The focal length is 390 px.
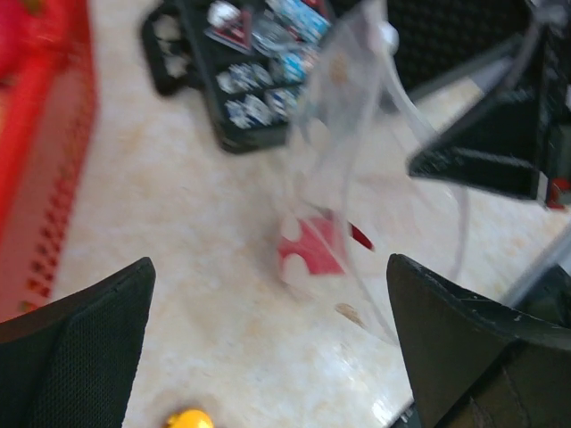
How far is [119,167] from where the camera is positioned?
457mm

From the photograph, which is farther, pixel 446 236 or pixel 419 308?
pixel 446 236

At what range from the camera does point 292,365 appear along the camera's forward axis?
429mm

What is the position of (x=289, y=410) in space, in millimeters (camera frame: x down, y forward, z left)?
(211, 411, -4)

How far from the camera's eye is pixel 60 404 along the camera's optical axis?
0.259 ft

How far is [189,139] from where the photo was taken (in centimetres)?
49.4

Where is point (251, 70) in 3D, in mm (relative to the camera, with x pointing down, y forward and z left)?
(-184, 494, 45)

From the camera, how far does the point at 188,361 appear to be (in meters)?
0.40

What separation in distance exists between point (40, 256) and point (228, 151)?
0.24m

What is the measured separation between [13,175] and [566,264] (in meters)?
0.68

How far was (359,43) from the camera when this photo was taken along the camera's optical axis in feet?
0.81

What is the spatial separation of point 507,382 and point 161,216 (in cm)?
42.1

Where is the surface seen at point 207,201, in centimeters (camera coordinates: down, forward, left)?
(-1.6, 47.1, 9.6)

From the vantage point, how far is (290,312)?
45.0 centimetres

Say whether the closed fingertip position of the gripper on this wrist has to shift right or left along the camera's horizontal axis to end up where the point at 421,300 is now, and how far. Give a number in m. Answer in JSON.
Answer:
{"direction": "right", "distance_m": 0.045}

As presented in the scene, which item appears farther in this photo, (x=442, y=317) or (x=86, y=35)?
(x=86, y=35)

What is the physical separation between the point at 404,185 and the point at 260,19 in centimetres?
30.3

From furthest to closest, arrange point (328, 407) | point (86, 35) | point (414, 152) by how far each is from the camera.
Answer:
1. point (328, 407)
2. point (86, 35)
3. point (414, 152)

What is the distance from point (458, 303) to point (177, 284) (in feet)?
1.22

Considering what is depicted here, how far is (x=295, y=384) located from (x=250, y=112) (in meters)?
0.32

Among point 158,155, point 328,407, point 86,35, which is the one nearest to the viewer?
point 86,35

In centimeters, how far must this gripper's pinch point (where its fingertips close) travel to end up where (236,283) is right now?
30.6

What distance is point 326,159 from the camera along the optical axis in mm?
304

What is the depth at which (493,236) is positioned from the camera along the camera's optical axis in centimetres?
56.2

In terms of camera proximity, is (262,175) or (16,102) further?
(262,175)

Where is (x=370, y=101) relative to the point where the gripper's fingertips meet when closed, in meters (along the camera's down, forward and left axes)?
(-0.092, 0.102, -0.060)

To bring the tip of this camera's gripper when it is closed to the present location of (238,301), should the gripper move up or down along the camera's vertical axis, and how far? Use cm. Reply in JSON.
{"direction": "down", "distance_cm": 8.1}
